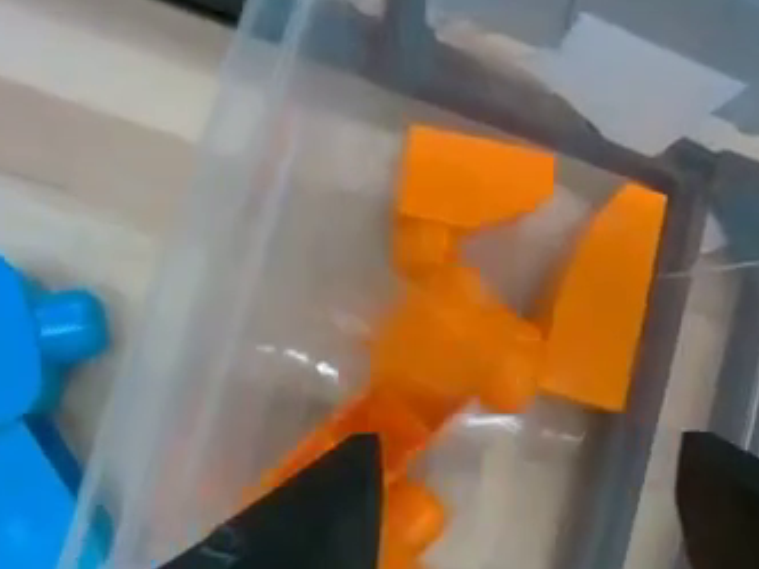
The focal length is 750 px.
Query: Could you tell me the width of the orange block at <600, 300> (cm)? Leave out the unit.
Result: 3.8
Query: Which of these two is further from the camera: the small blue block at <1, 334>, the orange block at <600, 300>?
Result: orange block
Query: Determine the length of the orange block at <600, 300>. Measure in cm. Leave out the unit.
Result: 9.2
